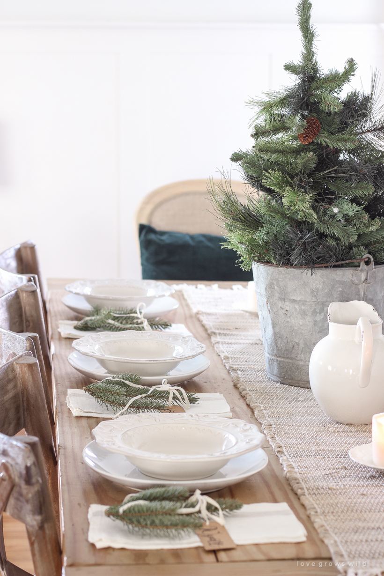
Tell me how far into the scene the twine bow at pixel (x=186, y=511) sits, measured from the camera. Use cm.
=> Approximately 122.0 cm
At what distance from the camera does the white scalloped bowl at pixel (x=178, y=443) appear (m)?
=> Approximately 1.420 m
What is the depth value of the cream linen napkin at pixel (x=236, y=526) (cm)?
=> Approximately 123.3 cm
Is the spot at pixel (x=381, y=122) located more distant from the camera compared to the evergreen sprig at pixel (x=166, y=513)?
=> Yes
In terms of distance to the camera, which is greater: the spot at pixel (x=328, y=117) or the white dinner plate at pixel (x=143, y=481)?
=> The spot at pixel (x=328, y=117)
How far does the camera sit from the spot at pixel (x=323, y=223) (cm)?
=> Approximately 173.3 cm
